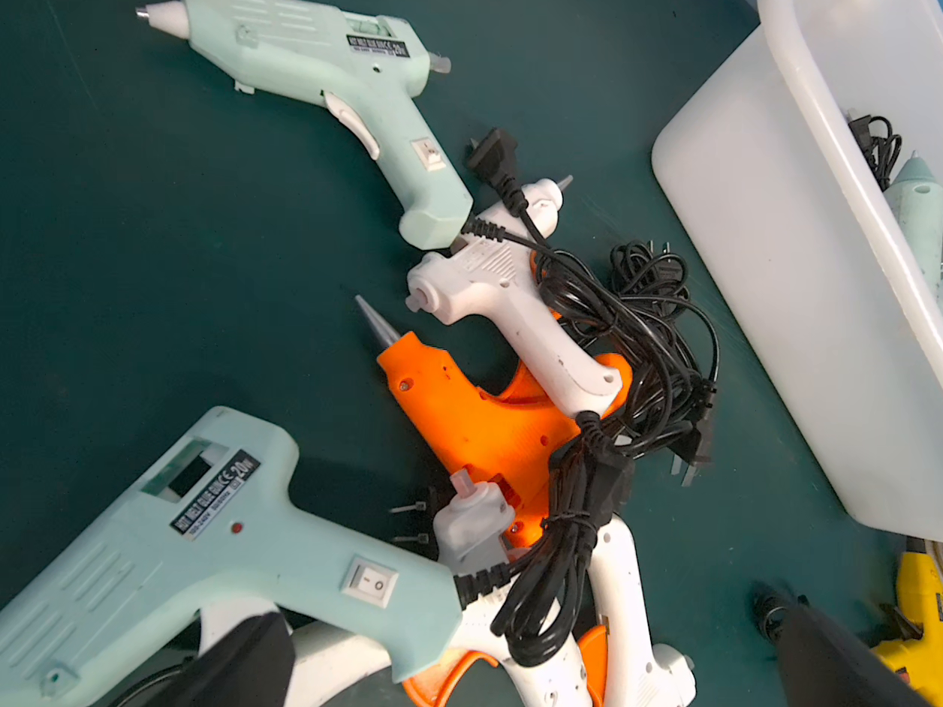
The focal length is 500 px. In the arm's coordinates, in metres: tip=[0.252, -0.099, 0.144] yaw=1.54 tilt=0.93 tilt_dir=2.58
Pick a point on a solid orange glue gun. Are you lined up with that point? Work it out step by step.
Solid orange glue gun: pixel (486, 434)
Spot straight below the gripper: (398, 569)
Offset right in the image ≈ 0.043 m
Offset up in the image ≈ 0.042 m
Image right, in the arm's axes = (cos(yaw), sin(yaw)) = (cos(1.54), sin(1.54)) = (0.031, 1.000)
Image up, in the arm's axes = (-sin(yaw), cos(yaw)) = (-1.000, 0.031)
Move = offset right * image right + offset up * image up = 0.043 * (0.031, 1.000) + 0.042 * (-1.000, 0.031) = (-0.041, 0.044) m
Goal = tip + move = (0.252, -0.099) + (-0.041, 0.044) = (0.211, -0.055) m
Distance to move = sqrt((-0.041)^2 + 0.044^2) = 0.060 m
Lined up (within 0.02 m)? 0.060 >= 0.02, so no
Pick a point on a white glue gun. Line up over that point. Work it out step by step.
White glue gun: pixel (482, 281)
Spot straight below the gripper: (398, 569)
Offset right in the image ≈ 0.036 m
Offset up in the image ≈ 0.104 m
Image right, in the arm's axes = (cos(yaw), sin(yaw)) = (cos(1.54), sin(1.54)) = (0.031, 1.000)
Image up, in the arm's axes = (-sin(yaw), cos(yaw)) = (-1.000, 0.031)
Move = offset right * image right + offset up * image up = 0.036 * (0.031, 1.000) + 0.104 * (-1.000, 0.031) = (-0.103, 0.039) m
Goal = tip + move = (0.252, -0.099) + (-0.103, 0.039) = (0.149, -0.060) m
Distance to move = sqrt((-0.103)^2 + 0.039^2) = 0.110 m
Lined up already (within 0.02 m)? 0.110 >= 0.02, so no
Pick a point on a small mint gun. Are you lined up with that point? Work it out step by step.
Small mint gun: pixel (347, 62)
Spot straight below the gripper: (398, 569)
Offset right in the image ≈ -0.030 m
Offset up in the image ≈ 0.183 m
Image right, in the arm's axes = (cos(yaw), sin(yaw)) = (cos(1.54), sin(1.54)) = (0.031, 1.000)
Image up, in the arm's axes = (-sin(yaw), cos(yaw)) = (-1.000, 0.031)
Move = offset right * image right + offset up * image up = -0.030 * (0.031, 1.000) + 0.183 * (-1.000, 0.031) = (-0.184, -0.024) m
Goal = tip + move = (0.252, -0.099) + (-0.184, -0.024) = (0.068, -0.123) m
Distance to move = sqrt((-0.184)^2 + (-0.024)^2) = 0.186 m
Lined up (within 0.02 m)? 0.186 >= 0.02, so no
